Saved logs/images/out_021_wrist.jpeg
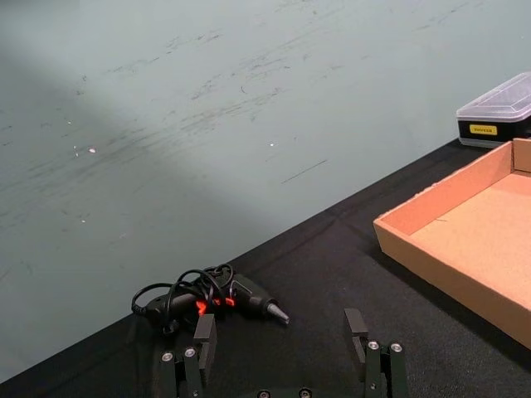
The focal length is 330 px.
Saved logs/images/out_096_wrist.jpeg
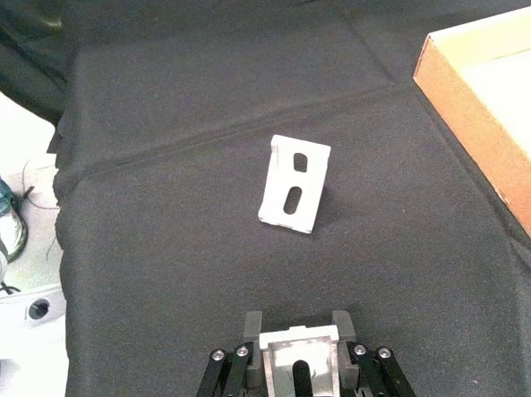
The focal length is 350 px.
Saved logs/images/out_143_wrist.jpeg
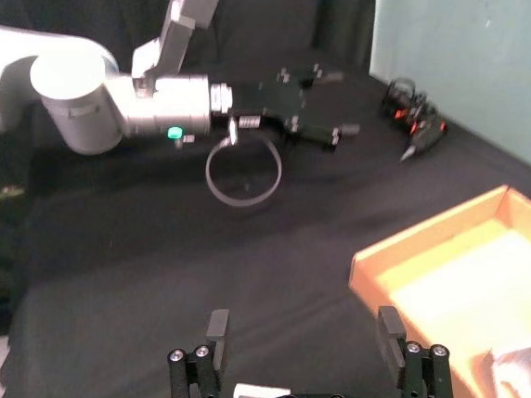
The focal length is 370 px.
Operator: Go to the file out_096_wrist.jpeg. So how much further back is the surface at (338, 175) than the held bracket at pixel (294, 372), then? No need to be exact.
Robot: 10cm
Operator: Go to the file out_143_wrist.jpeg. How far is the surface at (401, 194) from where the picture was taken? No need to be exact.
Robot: 43cm
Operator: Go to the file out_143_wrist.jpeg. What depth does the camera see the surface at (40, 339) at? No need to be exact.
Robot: 30cm
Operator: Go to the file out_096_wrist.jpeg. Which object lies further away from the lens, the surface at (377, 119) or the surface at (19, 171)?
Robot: The surface at (19, 171)
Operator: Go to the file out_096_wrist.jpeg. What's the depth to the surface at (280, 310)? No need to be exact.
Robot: 20cm
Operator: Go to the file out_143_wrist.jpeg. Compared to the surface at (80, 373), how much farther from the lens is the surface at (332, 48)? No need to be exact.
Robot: 71cm
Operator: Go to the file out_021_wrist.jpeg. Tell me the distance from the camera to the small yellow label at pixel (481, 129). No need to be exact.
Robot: 44cm
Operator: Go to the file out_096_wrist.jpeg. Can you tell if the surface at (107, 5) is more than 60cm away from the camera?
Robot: No
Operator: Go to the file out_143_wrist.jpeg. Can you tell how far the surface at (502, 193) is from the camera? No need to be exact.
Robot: 38cm
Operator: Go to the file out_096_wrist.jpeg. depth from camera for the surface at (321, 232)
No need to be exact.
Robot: 22cm
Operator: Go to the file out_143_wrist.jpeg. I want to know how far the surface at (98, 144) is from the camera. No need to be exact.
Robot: 35cm
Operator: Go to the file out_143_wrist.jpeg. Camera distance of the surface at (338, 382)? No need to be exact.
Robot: 27cm
